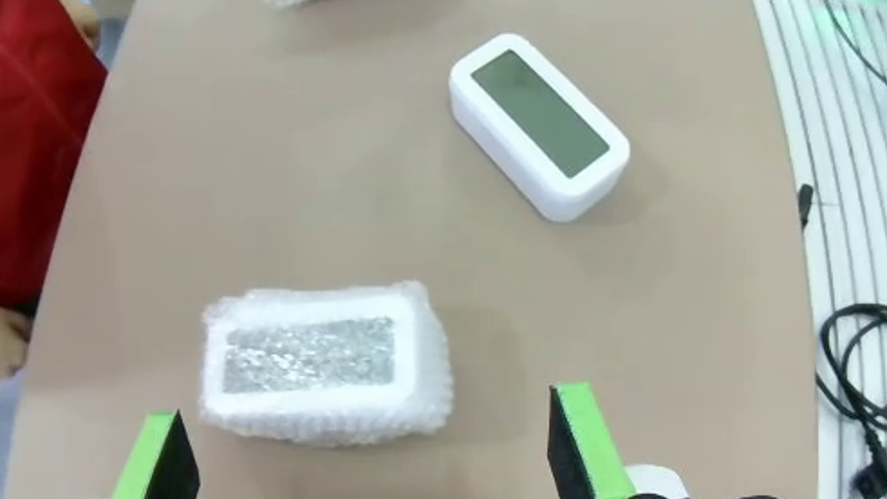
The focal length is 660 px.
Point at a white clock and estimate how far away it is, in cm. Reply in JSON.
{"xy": [550, 140], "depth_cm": 43.5}
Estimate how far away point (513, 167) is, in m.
0.452
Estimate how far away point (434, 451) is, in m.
0.412
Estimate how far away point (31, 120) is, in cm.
57.3
